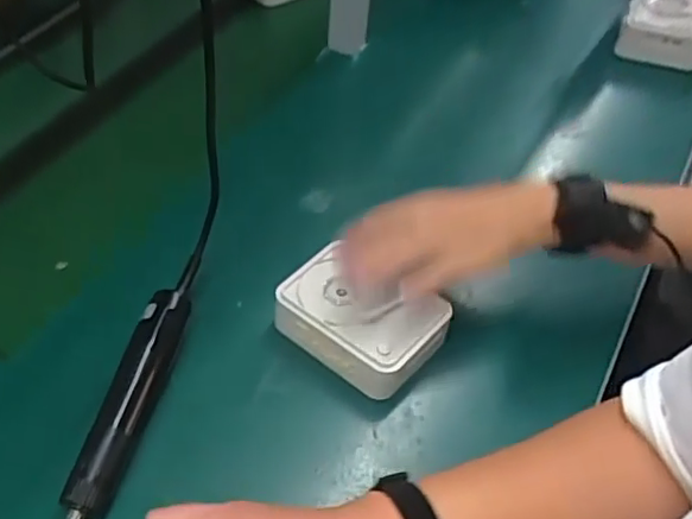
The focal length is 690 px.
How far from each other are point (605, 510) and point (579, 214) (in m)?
0.218

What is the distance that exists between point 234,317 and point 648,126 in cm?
58.6

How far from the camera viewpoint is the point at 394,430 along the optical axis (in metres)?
0.562

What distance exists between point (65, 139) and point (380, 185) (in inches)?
20.63

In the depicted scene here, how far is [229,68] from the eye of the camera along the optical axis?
3.756 ft

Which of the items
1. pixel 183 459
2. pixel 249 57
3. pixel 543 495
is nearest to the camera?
pixel 543 495

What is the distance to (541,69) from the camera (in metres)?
1.130

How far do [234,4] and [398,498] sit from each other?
790 mm

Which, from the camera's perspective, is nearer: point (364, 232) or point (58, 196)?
point (364, 232)

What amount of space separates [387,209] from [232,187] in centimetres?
56.7

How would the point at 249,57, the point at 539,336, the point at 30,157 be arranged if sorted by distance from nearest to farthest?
the point at 539,336
the point at 30,157
the point at 249,57

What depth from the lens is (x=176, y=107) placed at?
893 millimetres

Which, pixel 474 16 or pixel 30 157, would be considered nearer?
pixel 30 157

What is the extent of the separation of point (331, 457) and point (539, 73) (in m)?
0.787

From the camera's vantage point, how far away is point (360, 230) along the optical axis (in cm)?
60.6

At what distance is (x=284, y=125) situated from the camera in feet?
3.397

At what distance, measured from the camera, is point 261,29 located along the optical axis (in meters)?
1.083

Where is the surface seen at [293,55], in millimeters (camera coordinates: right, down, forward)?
(-92, -336, 1177)

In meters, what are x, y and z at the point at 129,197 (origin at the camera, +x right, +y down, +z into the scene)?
(-0.261, -0.075, 0.814)

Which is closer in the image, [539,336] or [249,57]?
[539,336]

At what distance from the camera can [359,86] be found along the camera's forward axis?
0.989 m

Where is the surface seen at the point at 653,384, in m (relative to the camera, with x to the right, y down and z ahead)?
(0.193, 0.082, 0.484)

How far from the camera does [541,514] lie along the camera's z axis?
45.0 cm
